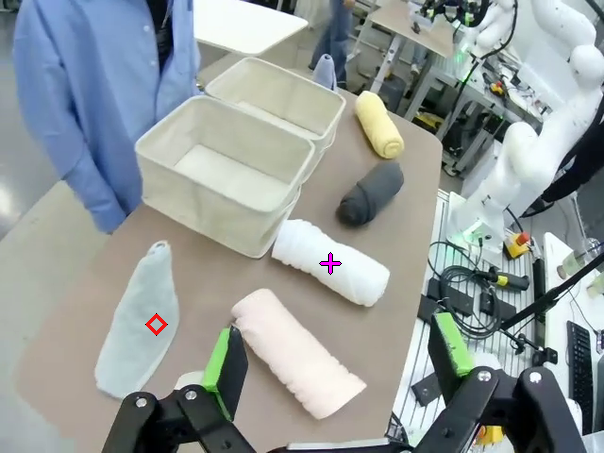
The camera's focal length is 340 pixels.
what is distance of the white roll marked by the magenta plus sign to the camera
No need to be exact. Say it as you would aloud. twenty-three inches
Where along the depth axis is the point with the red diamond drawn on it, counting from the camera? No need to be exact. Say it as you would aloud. seventeen inches
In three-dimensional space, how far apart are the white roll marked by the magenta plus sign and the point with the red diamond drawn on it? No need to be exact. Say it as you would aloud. twelve inches
